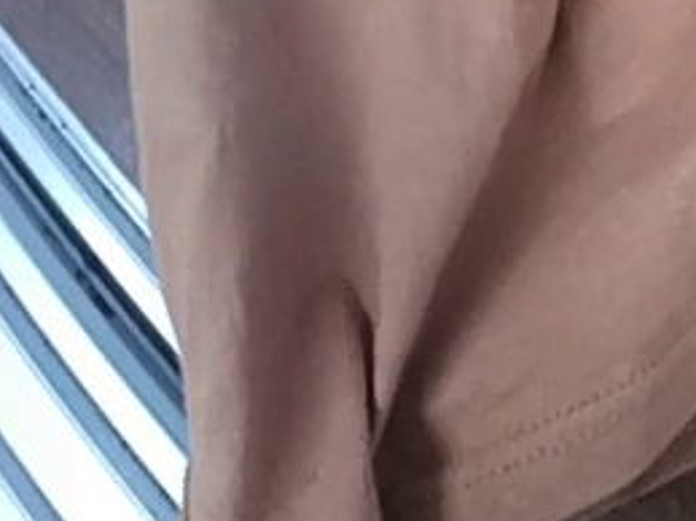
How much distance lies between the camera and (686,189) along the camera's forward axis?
0.471ft

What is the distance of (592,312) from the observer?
0.474ft

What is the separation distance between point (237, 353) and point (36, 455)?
0.108m

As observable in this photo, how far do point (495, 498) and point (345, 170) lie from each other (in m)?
0.059

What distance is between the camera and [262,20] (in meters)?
0.137

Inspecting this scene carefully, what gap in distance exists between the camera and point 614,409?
0.143 meters

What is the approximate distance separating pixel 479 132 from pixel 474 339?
3.3 cm

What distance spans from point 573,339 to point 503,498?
28mm

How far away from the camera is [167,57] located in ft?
0.438

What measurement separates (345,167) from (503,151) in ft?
0.087

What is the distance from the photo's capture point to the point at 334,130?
0.143 meters

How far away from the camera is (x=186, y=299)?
133 mm

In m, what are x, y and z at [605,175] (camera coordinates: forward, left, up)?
(0.148, -0.043, 0.014)

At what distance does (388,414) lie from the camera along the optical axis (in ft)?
0.481

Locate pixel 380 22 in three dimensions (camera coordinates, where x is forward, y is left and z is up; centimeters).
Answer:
(14.3, -0.5, 3.8)

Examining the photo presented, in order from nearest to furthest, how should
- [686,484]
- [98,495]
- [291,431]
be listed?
[291,431]
[686,484]
[98,495]

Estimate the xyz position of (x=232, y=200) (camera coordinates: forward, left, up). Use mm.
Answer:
(133, 17, 9)

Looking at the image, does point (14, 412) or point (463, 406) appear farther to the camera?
point (14, 412)

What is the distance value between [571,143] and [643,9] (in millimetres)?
30

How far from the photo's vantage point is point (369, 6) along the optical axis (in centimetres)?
14.3

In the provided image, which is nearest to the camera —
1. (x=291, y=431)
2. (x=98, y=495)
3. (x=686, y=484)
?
(x=291, y=431)

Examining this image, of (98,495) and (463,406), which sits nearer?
(463,406)
